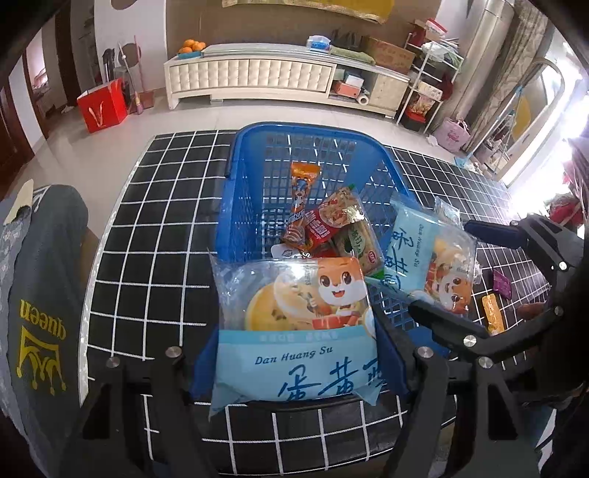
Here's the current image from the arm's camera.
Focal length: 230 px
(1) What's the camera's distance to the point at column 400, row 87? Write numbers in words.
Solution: One hundred twenty centimetres.
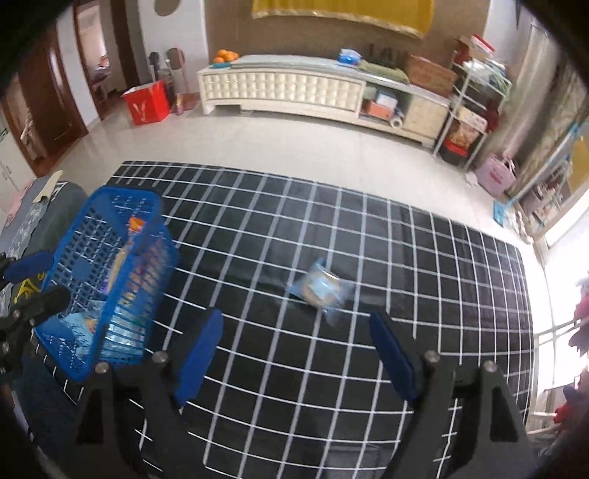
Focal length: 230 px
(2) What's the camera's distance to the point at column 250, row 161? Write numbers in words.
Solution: One hundred seven centimetres.
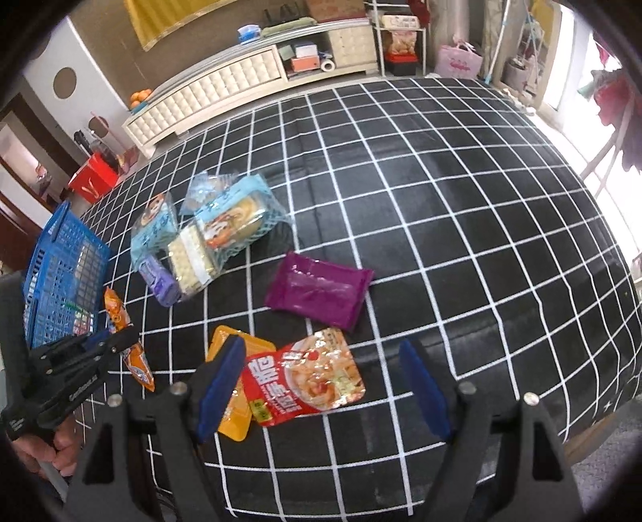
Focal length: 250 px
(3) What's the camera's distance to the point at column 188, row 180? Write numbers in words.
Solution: Thirty-one centimetres.
